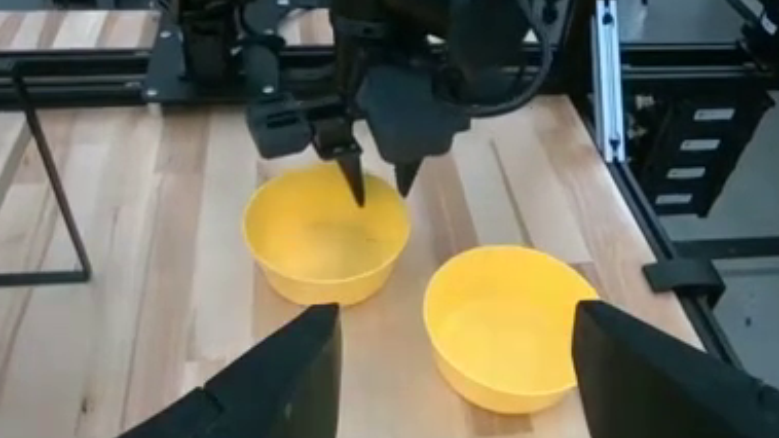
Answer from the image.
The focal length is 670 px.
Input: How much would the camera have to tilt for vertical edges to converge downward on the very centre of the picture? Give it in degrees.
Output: 46
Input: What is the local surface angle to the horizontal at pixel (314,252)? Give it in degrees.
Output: 4
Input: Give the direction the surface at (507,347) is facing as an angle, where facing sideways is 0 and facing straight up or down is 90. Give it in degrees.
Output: 89
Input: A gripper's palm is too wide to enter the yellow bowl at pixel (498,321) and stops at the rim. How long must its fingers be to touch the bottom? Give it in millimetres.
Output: 41
